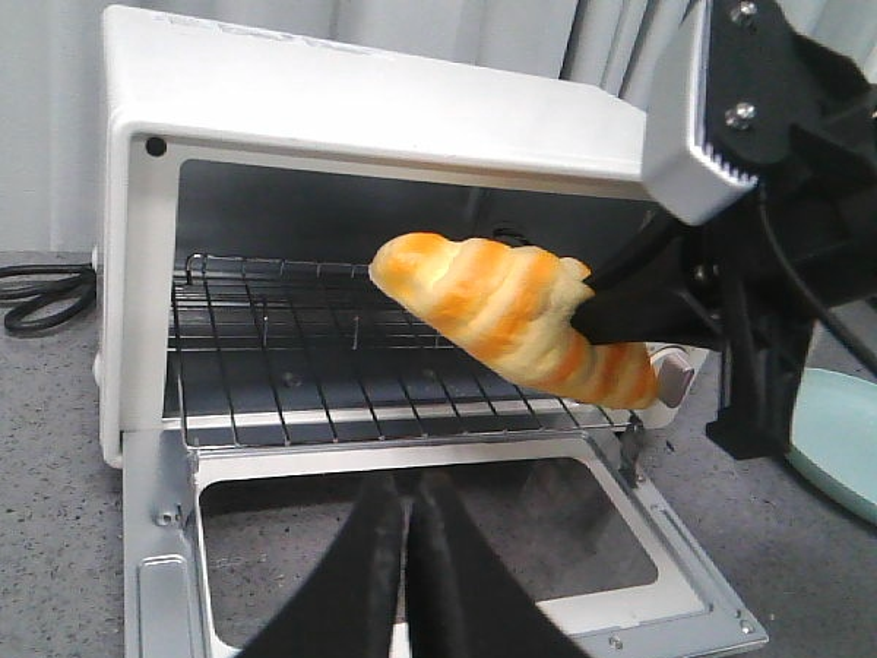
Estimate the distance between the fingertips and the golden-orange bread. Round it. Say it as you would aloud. Eight inches
